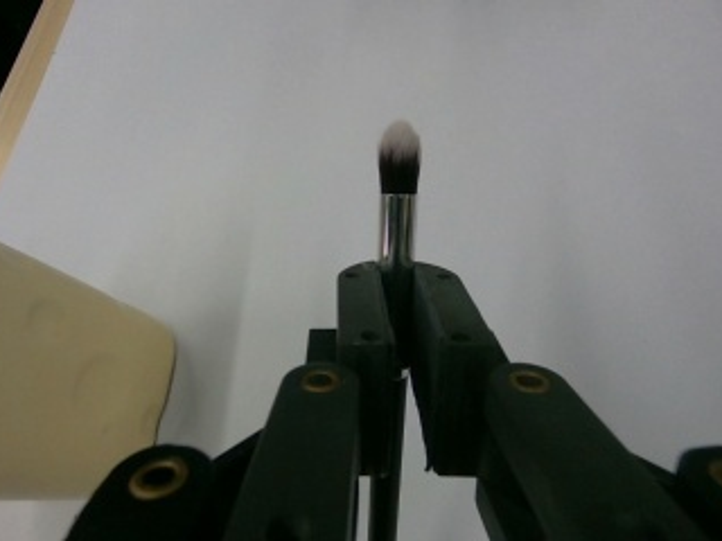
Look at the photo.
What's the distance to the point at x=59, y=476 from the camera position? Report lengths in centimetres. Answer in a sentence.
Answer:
The camera sees the point at x=59, y=476 at a depth of 18.0 cm.
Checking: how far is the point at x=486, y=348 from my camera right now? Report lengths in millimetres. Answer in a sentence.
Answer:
Along the camera's viewing axis, the point at x=486, y=348 is 72 mm out.
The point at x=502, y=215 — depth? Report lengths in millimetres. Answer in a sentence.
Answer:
The point at x=502, y=215 appears at a camera distance of 219 mm.
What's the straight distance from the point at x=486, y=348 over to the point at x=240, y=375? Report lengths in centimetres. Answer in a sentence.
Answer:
The direct distance between the point at x=486, y=348 and the point at x=240, y=375 works out to 17.8 cm.
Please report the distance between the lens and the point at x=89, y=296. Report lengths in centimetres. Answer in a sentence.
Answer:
In this image, the depth of the point at x=89, y=296 is roughly 19.4 cm.
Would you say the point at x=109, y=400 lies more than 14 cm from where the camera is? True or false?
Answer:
True.
